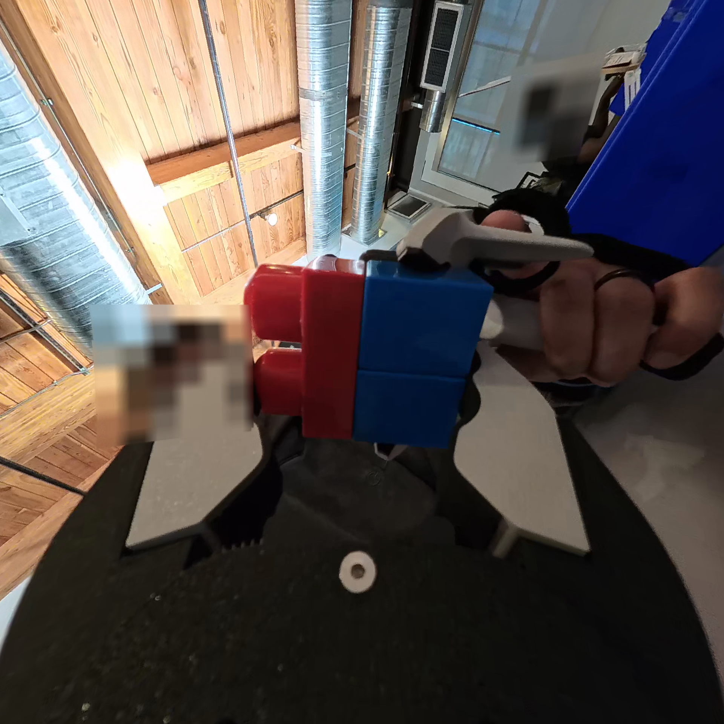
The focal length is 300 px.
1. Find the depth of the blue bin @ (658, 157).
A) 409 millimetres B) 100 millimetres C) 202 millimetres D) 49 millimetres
C)
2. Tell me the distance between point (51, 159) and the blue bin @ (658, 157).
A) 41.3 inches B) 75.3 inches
B)
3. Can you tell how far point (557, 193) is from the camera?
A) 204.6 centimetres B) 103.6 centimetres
A)
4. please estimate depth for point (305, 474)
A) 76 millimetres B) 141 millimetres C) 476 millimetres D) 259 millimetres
C)
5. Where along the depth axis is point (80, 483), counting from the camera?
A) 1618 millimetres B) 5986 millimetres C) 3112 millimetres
C)
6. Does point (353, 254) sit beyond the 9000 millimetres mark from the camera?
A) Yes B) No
B)
